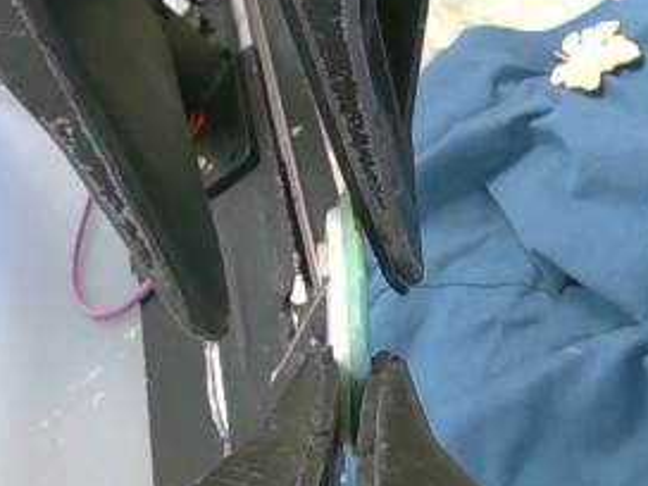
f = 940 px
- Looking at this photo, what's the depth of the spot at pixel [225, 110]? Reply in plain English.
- The spot at pixel [225, 110] is at a depth of 0.63 metres.
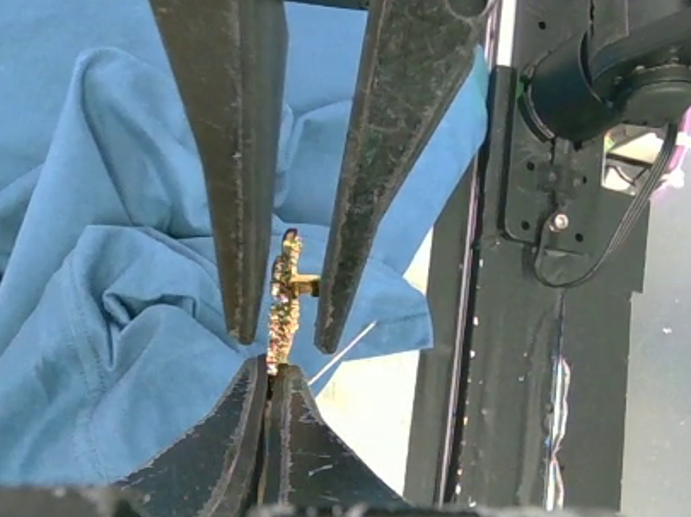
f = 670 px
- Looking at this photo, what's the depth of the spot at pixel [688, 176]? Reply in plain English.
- The spot at pixel [688, 176] is at a depth of 0.49 metres.
